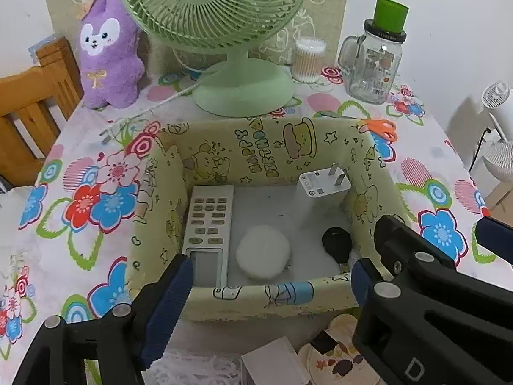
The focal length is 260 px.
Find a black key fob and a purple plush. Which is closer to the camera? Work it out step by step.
Black key fob: pixel (336, 243), depth ≈ 25.9 cm
Purple plush: pixel (106, 51), depth ≈ 32.7 cm
Comparison: 25.9 < 32.7
Closer: black key fob
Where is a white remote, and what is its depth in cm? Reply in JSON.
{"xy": [208, 233], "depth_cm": 24.2}
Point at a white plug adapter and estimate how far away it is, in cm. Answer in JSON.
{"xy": [324, 184], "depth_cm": 23.7}
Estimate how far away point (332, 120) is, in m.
0.238
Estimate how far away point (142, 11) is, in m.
0.230
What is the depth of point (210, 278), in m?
0.217
